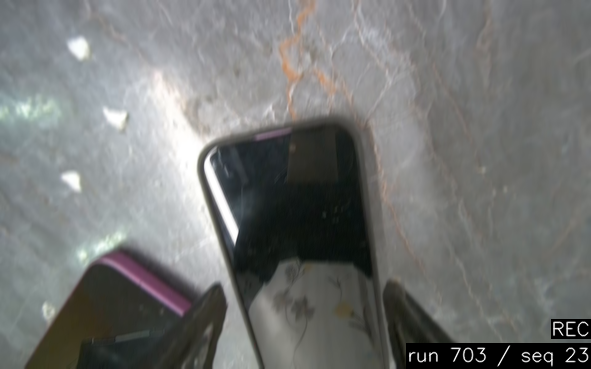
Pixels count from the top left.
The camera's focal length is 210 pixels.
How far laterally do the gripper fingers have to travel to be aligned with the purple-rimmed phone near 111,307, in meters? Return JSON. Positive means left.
{"left_m": 0.102}
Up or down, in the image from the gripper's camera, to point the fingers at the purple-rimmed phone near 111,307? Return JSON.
{"estimate": "down"}
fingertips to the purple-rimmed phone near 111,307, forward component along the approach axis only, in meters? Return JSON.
{"estimate_m": 0.010}
